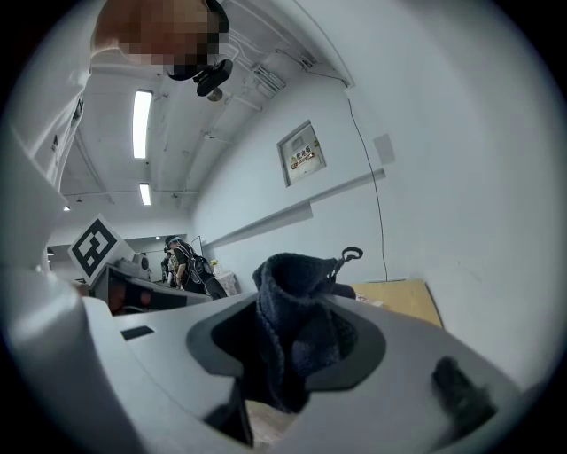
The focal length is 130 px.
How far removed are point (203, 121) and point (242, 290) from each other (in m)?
3.36

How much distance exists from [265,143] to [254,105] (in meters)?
0.76

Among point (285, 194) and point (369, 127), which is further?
point (285, 194)

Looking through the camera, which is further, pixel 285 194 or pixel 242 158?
pixel 242 158

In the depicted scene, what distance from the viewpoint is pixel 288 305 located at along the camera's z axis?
64 mm

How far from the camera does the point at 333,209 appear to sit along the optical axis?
3.617ft

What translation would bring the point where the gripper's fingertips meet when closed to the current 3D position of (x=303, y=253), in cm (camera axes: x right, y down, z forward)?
(21.4, 25.1, 135.3)

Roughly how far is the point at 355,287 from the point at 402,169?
2.802 feet

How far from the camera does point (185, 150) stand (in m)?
2.33

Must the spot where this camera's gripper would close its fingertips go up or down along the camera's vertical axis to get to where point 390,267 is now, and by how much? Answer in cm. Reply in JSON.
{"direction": "down", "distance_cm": 25.2}

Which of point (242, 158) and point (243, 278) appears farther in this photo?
point (243, 278)

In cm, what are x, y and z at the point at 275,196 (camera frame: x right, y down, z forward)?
(-11.2, -33.9, 150.6)

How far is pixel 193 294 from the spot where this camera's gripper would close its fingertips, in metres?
0.10

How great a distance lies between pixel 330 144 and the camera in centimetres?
101.1

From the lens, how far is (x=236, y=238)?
99.18 inches

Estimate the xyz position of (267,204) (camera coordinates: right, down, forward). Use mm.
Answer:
(-216, -263, 1605)

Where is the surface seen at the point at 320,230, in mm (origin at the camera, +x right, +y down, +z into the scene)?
(327, 39, 1207)

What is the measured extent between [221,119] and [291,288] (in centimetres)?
270.2

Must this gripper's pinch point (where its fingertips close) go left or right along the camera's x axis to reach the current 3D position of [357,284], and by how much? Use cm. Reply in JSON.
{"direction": "right", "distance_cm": 52.4}

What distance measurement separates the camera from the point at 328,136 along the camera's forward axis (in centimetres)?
101.9

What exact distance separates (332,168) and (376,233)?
0.63 meters

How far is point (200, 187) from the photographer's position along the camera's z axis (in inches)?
143.86

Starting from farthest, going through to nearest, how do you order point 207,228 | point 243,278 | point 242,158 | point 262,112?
point 207,228 → point 243,278 → point 242,158 → point 262,112

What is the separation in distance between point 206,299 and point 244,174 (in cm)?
209.9

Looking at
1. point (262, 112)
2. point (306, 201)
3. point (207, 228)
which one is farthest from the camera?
point (207, 228)

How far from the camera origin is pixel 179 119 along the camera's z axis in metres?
1.58

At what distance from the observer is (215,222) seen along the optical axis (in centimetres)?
281.6
